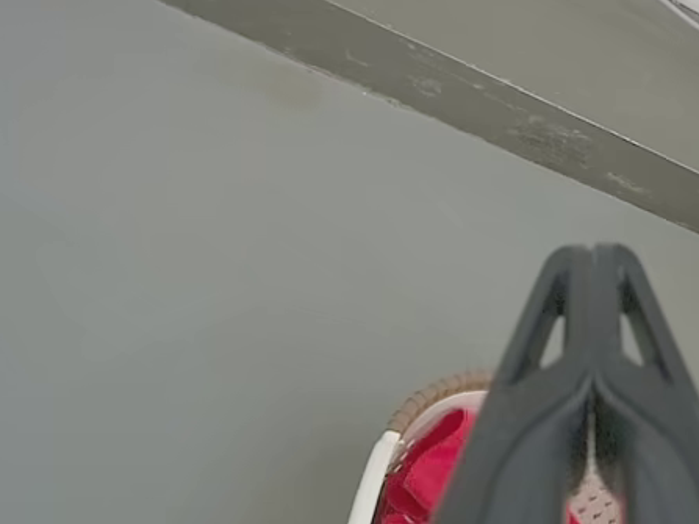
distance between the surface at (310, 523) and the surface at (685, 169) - 477 mm
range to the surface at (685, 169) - 714 mm
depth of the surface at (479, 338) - 624 mm
